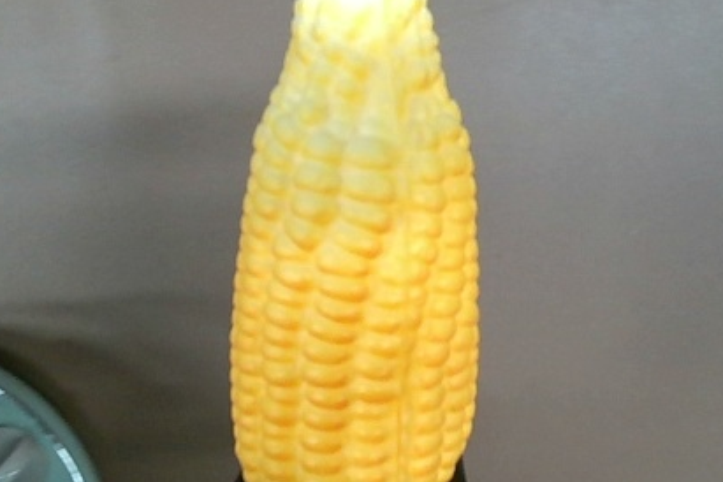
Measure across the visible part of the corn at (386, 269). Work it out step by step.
Real size ≈ 3.9 cm
Opposite edges: (238, 269), (477, 269)
Apparent size = 477 - 238 = 239 px
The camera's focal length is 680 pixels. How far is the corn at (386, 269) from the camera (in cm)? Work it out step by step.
Depth = focal length × real size / apparent size = 680 × 3.9 / 239 = 11.1 cm
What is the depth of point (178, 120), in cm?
38.3
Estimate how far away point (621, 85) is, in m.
0.377
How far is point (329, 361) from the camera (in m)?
0.104
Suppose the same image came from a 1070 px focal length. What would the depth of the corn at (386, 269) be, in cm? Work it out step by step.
Depth = focal length × real size / apparent size = 1070 × 3.9 / 239 = 17.5 cm
